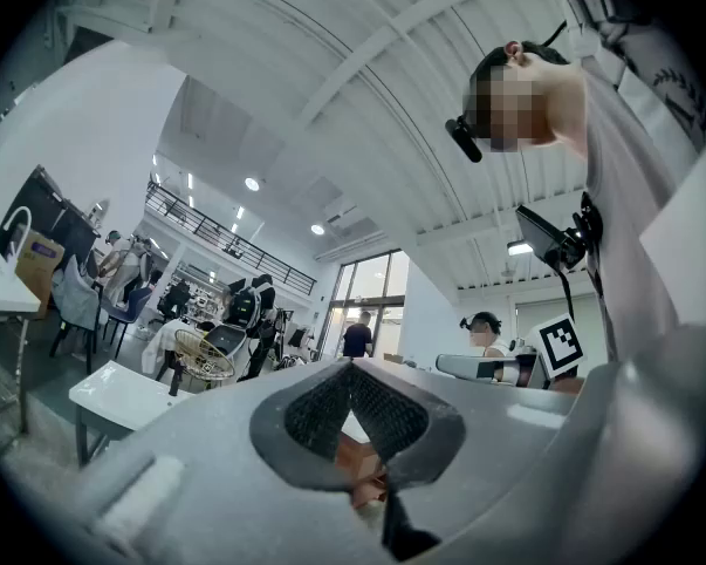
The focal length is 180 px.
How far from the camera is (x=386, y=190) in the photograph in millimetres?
1724

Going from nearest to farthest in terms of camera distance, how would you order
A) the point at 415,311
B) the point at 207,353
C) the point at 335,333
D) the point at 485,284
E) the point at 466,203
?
the point at 207,353 < the point at 466,203 < the point at 485,284 < the point at 415,311 < the point at 335,333

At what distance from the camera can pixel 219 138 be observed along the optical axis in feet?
13.054

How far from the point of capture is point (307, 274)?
7617 millimetres

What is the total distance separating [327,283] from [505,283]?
19.749 feet

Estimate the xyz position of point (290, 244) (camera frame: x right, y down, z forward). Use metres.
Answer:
(-2.796, -1.707, 7.567)

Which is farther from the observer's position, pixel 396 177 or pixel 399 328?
pixel 399 328

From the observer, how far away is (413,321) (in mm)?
3971

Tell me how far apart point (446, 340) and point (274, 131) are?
4.153 m

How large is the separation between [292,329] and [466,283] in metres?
5.475

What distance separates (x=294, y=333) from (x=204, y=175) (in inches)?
285.06

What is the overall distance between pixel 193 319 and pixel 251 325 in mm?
5584

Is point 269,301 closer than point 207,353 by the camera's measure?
No

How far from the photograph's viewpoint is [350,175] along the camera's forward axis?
4.884 ft

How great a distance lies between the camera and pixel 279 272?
6.851m

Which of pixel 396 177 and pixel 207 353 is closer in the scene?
pixel 207 353

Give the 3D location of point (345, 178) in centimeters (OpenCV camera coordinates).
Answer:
(-6.1, -97.2, 150.0)

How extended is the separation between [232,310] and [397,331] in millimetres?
3975

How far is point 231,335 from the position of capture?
134.1cm

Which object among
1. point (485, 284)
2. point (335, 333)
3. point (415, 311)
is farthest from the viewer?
point (335, 333)

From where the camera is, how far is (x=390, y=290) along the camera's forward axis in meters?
5.295

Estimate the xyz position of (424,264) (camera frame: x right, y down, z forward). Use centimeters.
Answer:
(105.6, -26.1, 251.0)

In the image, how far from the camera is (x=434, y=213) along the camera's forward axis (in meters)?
1.878
